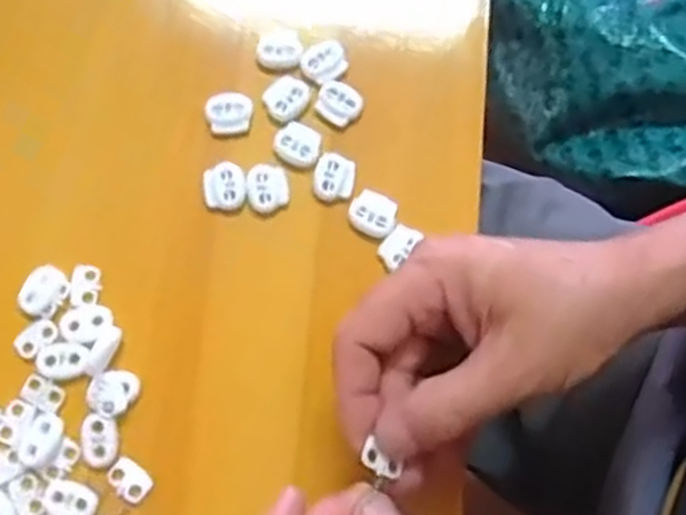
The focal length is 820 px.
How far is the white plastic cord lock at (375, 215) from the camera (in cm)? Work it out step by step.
Opposite edges: (350, 202), (394, 228)
Real span ≈ 2.4 cm
Span in pixels = sqrt((394 - 350)^2 + (228 - 202)^2) = 51 px
Distance = focal length * real span / span in pixels = 820 * 2.4 / 51 = 38.6 cm
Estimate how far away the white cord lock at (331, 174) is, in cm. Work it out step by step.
Opposite edges: (333, 151), (333, 203)
Real span ≈ 2.5 cm
Span in pixels = 203 - 151 = 52 px
Distance = focal length * real span / span in pixels = 820 * 2.5 / 52 = 39.4 cm
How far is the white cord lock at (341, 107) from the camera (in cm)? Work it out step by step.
Opposite edges: (318, 91), (359, 117)
Real span ≈ 2.4 cm
Span in pixels = sqrt((359 - 318)^2 + (117 - 91)^2) = 49 px
Distance = focal length * real span / span in pixels = 820 * 2.4 / 49 = 40.2 cm
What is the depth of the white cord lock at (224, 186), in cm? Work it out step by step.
Opposite edges: (224, 160), (223, 212)
Real span ≈ 2.4 cm
Span in pixels = sqrt((224 - 223)^2 + (212 - 160)^2) = 52 px
Distance = focal length * real span / span in pixels = 820 * 2.4 / 52 = 37.8 cm
